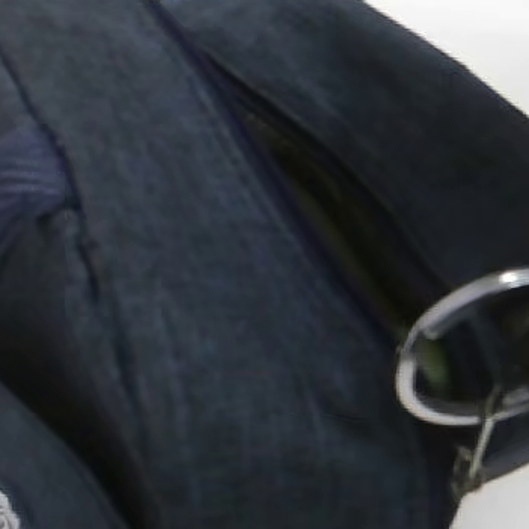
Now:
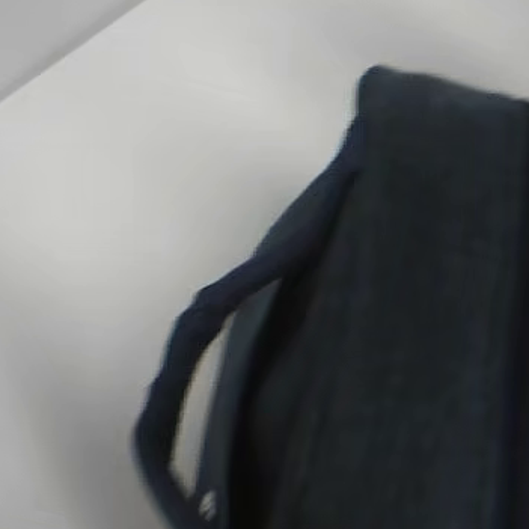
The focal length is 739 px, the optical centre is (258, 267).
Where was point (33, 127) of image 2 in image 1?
out of view
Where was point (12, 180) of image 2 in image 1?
out of view
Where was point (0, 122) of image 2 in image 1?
out of view
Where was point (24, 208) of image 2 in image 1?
out of view
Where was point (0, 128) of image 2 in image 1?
out of view
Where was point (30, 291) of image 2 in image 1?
out of view
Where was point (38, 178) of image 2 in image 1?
out of view
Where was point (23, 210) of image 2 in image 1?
out of view
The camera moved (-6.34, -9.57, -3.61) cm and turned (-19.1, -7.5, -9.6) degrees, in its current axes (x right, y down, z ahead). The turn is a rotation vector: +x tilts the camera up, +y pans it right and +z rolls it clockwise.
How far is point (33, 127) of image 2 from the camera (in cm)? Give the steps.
Match in image 1: out of view, so can't triangulate
Depth ≈ 37.8 cm
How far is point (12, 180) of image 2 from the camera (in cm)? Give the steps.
Match in image 1: out of view, so can't triangulate
Depth ≈ 36.3 cm
